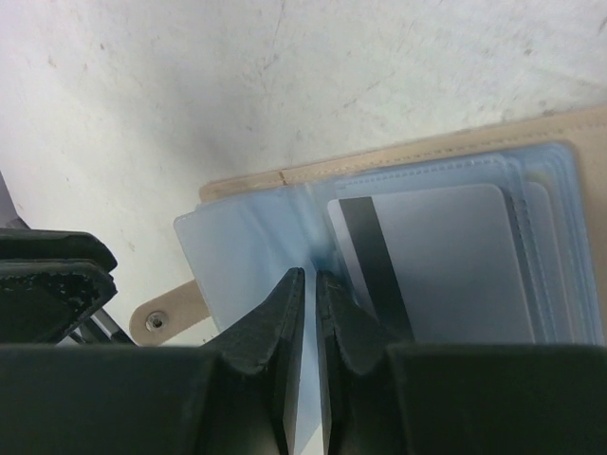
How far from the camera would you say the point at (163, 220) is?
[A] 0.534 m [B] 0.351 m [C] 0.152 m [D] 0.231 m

D

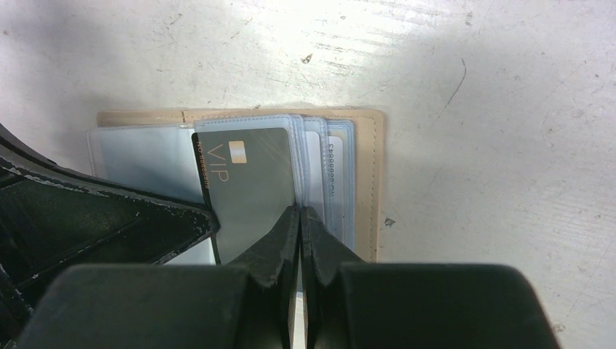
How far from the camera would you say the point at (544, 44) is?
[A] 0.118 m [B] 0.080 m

A

